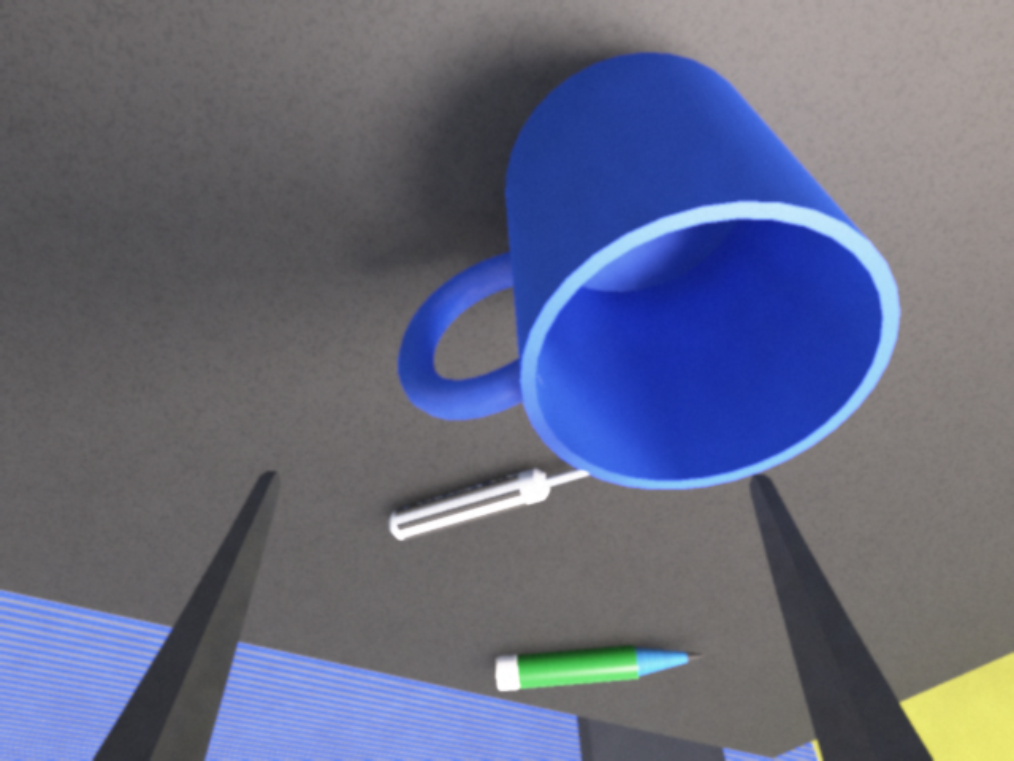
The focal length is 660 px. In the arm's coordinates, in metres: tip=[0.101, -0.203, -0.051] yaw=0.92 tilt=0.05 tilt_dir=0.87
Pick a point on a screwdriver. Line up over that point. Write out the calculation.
Screwdriver: pixel (476, 501)
Spot straight below the gripper: (509, 406)
Error right in the picture ≈ -0.012 m
Error up in the picture ≈ -0.118 m
Picture right, in the arm's axes = (cos(yaw), sin(yaw)) = (cos(0.92), sin(0.92)) = (0.606, 0.796)
Picture up, in the arm's axes = (-sin(yaw), cos(yaw)) = (-0.796, 0.606)
Move = error right × picture right + error up × picture up = -0.012 × (0.606, 0.796) + (-0.118) × (-0.796, 0.606) = (0.087, -0.081) m
Target = tip + move = (0.101, -0.203) + (0.087, -0.081) = (0.188, -0.284) m
Length of the move = √(0.087² + (-0.081)²) = 0.119 m
Lined up to begin with (within 0.02 m)? 0.119 ≥ 0.02, so no
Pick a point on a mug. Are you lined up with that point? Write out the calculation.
Mug: pixel (678, 309)
Spot straight below the gripper: (509, 406)
Error right in the picture ≈ 0.057 m
Error up in the picture ≈ -0.013 m (as if seen from straight overhead; perspective puts the point's pixel above the landing spot)
Picture right, in the arm's axes = (cos(yaw), sin(yaw)) = (cos(0.92), sin(0.92)) = (0.606, 0.796)
Picture up, in the arm's axes = (-sin(yaw), cos(yaw)) = (-0.796, 0.606)
Move = error right × picture right + error up × picture up = 0.057 × (0.606, 0.796) + (-0.013) × (-0.796, 0.606) = (0.045, 0.037) m
Target = tip + move = (0.101, -0.203) + (0.045, 0.037) = (0.146, -0.166) m
Length of the move = √(0.045² + 0.037²) = 0.058 m
Lined up (within 0.02 m)? 0.058 ≥ 0.02, so no
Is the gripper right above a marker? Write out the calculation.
Marker: pixel (585, 665)
Spot straight below the gripper: (509, 406)
Error right in the picture ≈ 0.047 m
Error up in the picture ≈ -0.276 m
Picture right, in the arm's axes = (cos(yaw), sin(yaw)) = (cos(0.92), sin(0.92)) = (0.606, 0.796)
Picture up, in the arm's axes = (-sin(yaw), cos(yaw)) = (-0.796, 0.606)
Move = error right × picture right + error up × picture up = 0.047 × (0.606, 0.796) + (-0.276) × (-0.796, 0.606) = (0.248, -0.130) m
Target = tip + move = (0.101, -0.203) + (0.248, -0.130) = (0.349, -0.333) m
Length of the move = √(0.248² + (-0.130)²) = 0.280 m
Lined up (within 0.02 m)? 0.280 ≥ 0.02, so no
